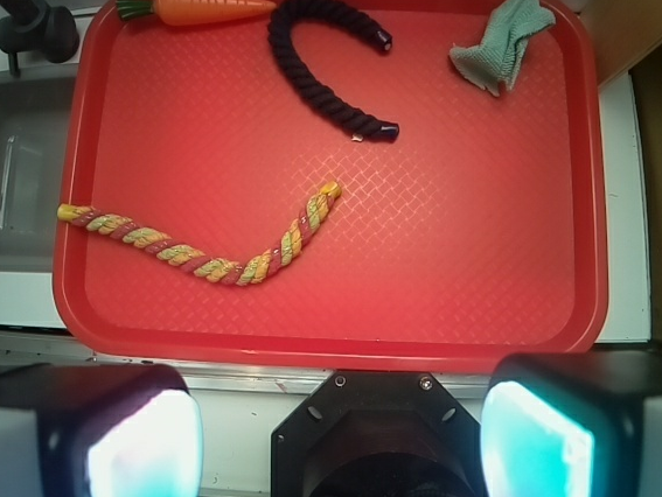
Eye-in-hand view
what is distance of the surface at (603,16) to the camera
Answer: The depth is 11.4 in.
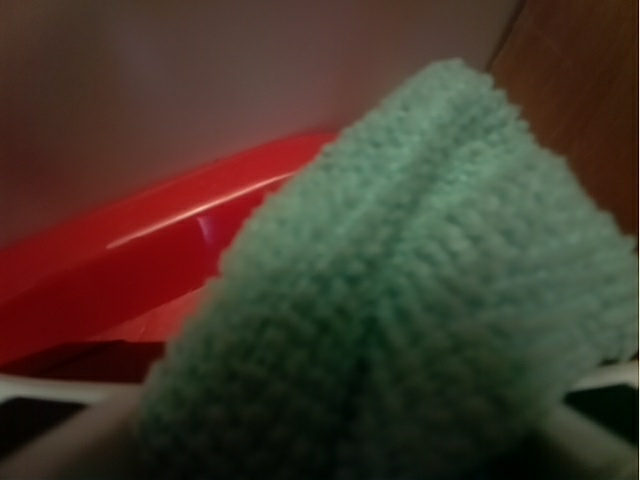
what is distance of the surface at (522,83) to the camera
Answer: The depth is 2.9 in.
